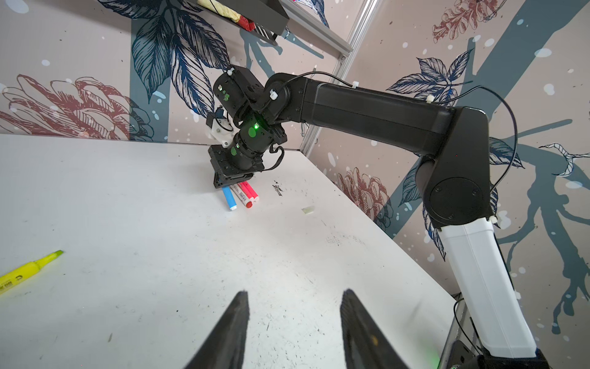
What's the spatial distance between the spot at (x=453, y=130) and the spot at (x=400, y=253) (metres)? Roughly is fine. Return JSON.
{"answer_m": 0.50}
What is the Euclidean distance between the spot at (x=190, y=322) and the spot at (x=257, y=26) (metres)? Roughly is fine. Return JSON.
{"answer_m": 0.53}
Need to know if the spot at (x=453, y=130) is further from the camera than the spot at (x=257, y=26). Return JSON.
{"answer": false}
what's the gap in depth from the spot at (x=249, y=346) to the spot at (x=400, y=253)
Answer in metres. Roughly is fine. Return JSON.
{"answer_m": 0.33}
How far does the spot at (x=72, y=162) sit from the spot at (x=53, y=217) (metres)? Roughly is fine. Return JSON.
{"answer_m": 0.14}
